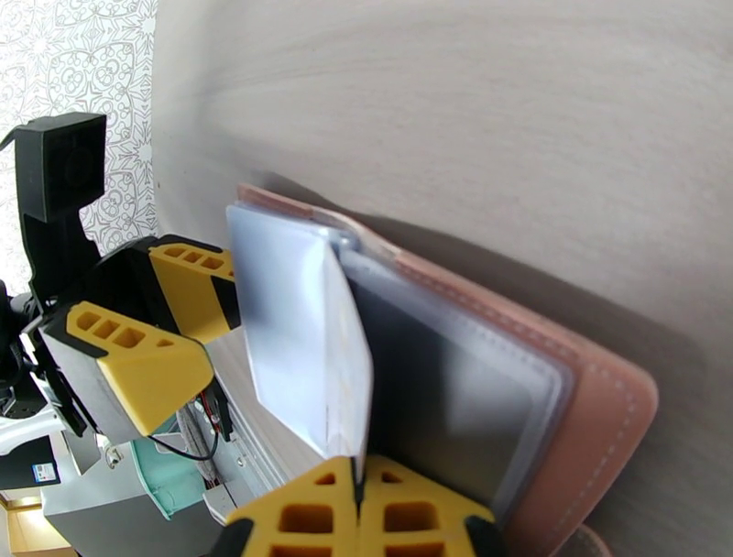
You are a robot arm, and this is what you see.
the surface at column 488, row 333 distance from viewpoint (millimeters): 60
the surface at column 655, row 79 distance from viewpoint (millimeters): 34
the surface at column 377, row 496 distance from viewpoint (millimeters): 70
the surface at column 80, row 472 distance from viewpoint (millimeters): 721
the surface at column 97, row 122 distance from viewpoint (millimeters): 129
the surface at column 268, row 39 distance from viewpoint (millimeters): 120
